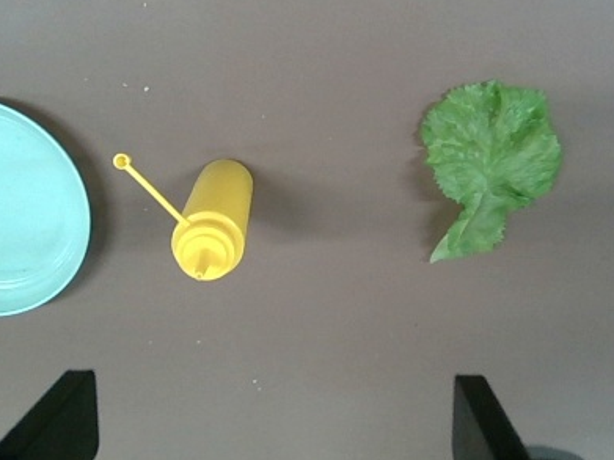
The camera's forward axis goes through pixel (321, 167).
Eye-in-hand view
If the gripper had to move its fingertip point to the yellow bottle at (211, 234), what x, y, z displacement in m along the camera axes (x forward, y right, z up) would that be?
=> 0.224, -0.059, 0.017
In the camera frame (x forward, y right, z up), what are the coordinates of the lettuce leaf if the origin is placed at the point where the gripper's fingertips meet? Use m.
=> 0.350, 0.157, 0.075
